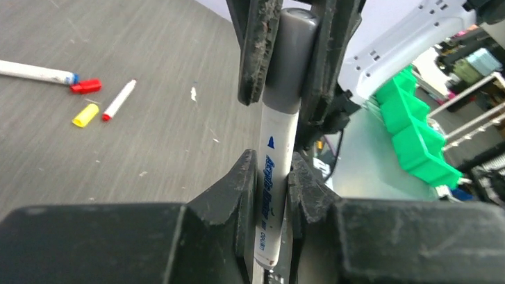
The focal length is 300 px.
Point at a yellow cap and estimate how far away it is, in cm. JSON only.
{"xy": [86, 114], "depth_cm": 34.9}
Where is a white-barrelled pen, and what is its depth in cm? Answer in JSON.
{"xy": [275, 173], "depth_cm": 10.9}
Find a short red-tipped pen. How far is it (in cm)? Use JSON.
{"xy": [120, 100], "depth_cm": 38.9}
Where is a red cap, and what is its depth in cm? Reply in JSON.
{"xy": [86, 85], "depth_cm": 36.8}
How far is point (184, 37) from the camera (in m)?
0.563
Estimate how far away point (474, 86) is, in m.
3.147
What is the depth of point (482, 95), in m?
3.301
